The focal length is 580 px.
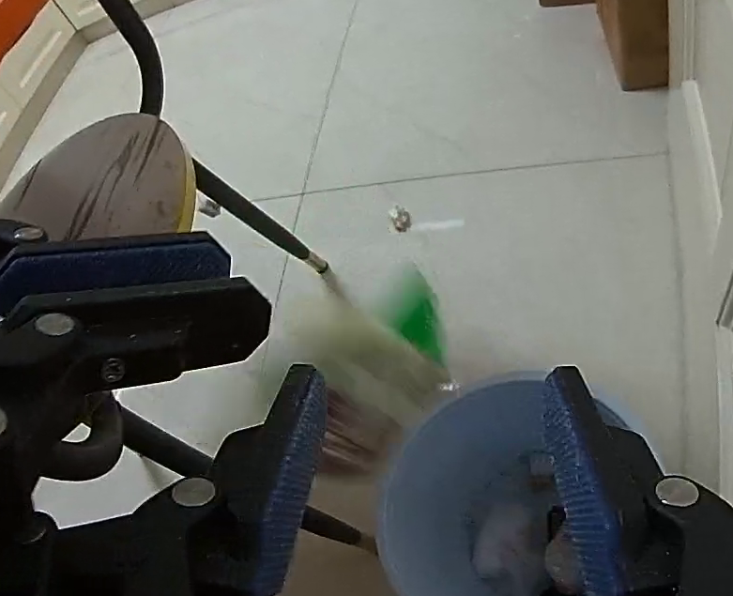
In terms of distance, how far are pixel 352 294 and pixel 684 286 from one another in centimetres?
51.0

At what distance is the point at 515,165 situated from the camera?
0.93 m

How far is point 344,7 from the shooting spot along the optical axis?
4.429 ft

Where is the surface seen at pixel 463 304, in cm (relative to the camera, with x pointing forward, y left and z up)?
(84.6, -14.2, -1.0)

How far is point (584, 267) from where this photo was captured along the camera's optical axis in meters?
0.80

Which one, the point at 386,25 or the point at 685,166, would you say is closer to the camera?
the point at 685,166

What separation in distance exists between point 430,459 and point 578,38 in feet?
2.92

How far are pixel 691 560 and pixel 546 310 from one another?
761mm

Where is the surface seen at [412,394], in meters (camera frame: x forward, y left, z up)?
(0.799, -0.062, -0.135)

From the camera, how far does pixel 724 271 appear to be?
0.42 metres

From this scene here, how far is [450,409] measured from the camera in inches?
19.80

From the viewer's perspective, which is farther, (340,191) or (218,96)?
(218,96)

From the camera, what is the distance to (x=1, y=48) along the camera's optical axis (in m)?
0.19

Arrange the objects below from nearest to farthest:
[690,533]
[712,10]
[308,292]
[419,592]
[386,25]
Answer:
[690,533] → [712,10] → [419,592] → [308,292] → [386,25]

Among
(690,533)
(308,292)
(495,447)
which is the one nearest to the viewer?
(690,533)

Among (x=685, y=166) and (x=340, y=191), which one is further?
(x=340, y=191)

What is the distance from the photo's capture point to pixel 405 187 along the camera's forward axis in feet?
3.26

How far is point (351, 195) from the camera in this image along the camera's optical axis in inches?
40.64

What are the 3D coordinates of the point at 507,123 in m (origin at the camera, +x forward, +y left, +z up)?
(0.974, -0.249, 0.310)

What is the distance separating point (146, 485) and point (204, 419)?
16.2 cm

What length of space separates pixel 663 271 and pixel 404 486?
495mm

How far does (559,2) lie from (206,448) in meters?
1.10

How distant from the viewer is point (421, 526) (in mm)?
539
